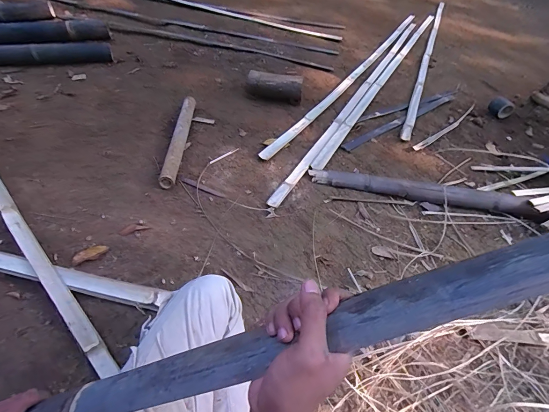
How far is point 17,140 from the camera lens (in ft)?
4.255

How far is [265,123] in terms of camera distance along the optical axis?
152.9cm

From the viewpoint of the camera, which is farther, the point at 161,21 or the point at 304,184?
the point at 161,21

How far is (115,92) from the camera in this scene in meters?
1.630

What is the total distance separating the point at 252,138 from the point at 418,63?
1.462 meters

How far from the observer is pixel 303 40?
231.7 centimetres

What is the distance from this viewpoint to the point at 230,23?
243.9 centimetres

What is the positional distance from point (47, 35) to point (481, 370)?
2.462m

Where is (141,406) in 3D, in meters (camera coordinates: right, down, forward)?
(-0.136, 0.204, 0.323)

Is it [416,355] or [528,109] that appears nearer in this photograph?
[416,355]

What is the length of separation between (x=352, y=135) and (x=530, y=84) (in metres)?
1.437

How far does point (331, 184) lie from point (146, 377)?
1017 millimetres

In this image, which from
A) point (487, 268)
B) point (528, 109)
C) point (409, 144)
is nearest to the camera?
point (487, 268)

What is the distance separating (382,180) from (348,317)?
1057 mm

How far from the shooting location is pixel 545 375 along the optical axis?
78.2 cm

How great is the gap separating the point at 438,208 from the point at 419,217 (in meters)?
0.097

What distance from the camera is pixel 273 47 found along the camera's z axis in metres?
2.129

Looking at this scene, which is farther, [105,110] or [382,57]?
[382,57]

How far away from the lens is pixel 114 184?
1.148 metres

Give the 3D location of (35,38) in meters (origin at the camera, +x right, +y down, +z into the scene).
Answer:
(-1.321, -0.925, 1.749)

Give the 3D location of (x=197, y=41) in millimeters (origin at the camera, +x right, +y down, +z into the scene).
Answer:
(-521, -1107, 2136)

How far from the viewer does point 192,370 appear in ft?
1.041

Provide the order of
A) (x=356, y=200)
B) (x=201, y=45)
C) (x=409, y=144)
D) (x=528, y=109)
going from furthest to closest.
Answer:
(x=201, y=45) → (x=528, y=109) → (x=409, y=144) → (x=356, y=200)
